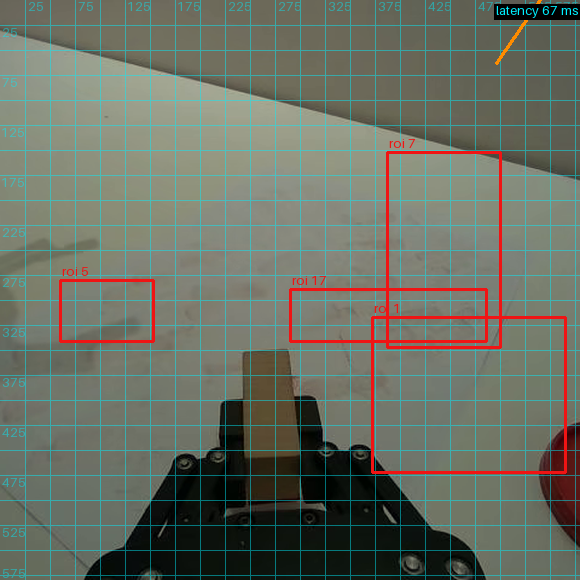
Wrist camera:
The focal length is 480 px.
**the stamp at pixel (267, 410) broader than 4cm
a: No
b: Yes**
a

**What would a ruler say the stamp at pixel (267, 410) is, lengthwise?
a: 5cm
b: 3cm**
a

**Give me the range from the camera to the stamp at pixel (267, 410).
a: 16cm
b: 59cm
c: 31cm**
a

